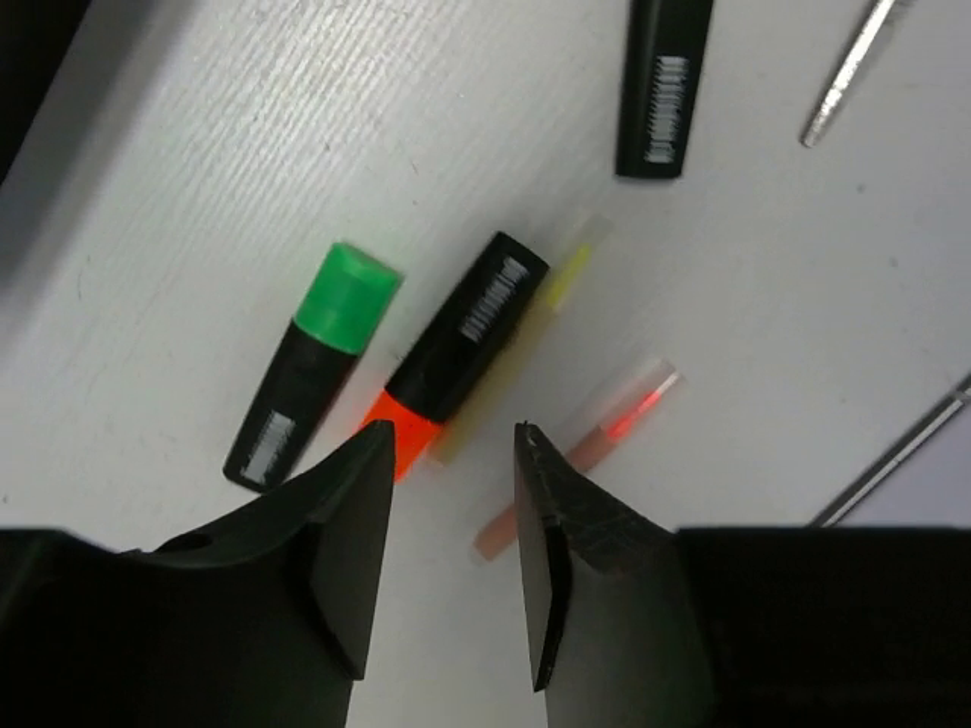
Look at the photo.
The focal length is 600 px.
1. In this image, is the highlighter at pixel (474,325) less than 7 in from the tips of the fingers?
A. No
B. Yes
B. Yes
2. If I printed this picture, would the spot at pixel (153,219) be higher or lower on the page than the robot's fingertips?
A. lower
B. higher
B. higher
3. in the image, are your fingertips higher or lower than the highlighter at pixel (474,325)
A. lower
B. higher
A. lower
